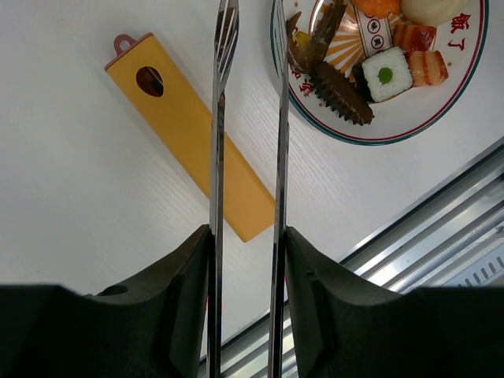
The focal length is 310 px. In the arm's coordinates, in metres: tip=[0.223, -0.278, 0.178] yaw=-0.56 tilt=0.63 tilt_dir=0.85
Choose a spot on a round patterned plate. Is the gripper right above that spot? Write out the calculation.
Round patterned plate: at (363, 35)
Where the gripper would land: (232, 176)
Error right in the image ≈ 0.123 m
Error up in the image ≈ 0.130 m
Image right, in the arm's axes = (cos(yaw), sin(yaw)) = (cos(-0.56), sin(-0.56)) = (0.847, -0.531)
Image up, in the arm's axes = (-sin(yaw), cos(yaw)) = (0.531, 0.847)
Move = error right * image right + error up * image up = 0.123 * (0.847, -0.531) + 0.130 * (0.531, 0.847) = (0.173, 0.045) m
New position = tip + move = (0.223, -0.278) + (0.173, 0.045) = (0.396, -0.233) m
Distance to move = sqrt(0.173^2 + 0.045^2) = 0.179 m
Lined up (within 0.02 m)? 0.179 >= 0.02, so no
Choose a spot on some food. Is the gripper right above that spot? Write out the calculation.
Food: at (410, 37)
Where the gripper would land: (232, 176)
Error right in the image ≈ 0.154 m
Error up in the image ≈ 0.124 m
Image right, in the arm's axes = (cos(yaw), sin(yaw)) = (cos(-0.56), sin(-0.56)) = (0.847, -0.531)
Image up, in the arm's axes = (-sin(yaw), cos(yaw)) = (0.531, 0.847)
Move = error right * image right + error up * image up = 0.154 * (0.847, -0.531) + 0.124 * (0.531, 0.847) = (0.196, 0.023) m
New position = tip + move = (0.223, -0.278) + (0.196, 0.023) = (0.419, -0.255) m
Distance to move = sqrt(0.196^2 + 0.023^2) = 0.197 m
Lined up (within 0.02 m)? 0.197 >= 0.02, so no
